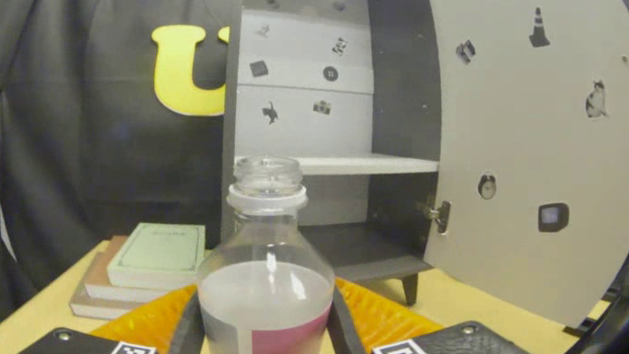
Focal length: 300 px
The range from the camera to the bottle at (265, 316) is 0.097 m.
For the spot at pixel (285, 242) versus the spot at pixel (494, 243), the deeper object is the spot at pixel (494, 243).
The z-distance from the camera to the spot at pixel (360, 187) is 0.758 m.
